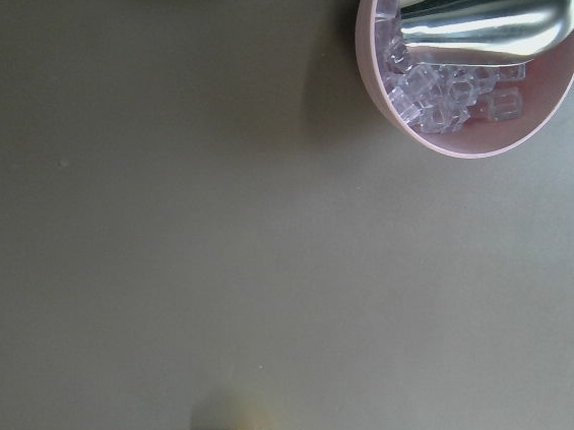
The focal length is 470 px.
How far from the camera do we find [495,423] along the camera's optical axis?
61.4 centimetres

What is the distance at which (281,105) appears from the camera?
428mm

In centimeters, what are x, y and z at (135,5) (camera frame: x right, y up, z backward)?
(-12.1, 16.7, -37.3)

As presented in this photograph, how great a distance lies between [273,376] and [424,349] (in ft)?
0.60

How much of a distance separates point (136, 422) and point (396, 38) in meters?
0.43

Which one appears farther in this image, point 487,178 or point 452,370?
point 452,370

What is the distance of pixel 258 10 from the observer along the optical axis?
0.40 metres

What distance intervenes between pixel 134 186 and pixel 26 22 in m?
0.15

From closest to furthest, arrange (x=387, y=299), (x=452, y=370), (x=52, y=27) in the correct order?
(x=52, y=27), (x=387, y=299), (x=452, y=370)

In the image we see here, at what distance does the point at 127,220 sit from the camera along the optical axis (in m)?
0.41

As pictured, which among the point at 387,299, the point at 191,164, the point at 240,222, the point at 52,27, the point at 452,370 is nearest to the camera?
the point at 52,27

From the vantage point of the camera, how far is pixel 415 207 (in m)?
0.50

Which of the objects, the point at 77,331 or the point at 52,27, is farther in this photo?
the point at 77,331

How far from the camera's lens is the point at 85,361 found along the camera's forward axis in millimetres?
431

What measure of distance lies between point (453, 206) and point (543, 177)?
122 millimetres

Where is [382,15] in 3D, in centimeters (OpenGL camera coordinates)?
(7.6, 15.8, -36.9)

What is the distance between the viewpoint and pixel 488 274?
0.55 meters

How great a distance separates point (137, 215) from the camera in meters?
0.41

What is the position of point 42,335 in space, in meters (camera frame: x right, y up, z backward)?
(-0.214, -0.106, -0.414)

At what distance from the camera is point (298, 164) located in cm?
44.7

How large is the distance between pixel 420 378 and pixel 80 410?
1.207 ft

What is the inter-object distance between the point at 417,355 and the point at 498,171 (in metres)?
0.23

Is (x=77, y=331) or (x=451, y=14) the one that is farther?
(x=77, y=331)
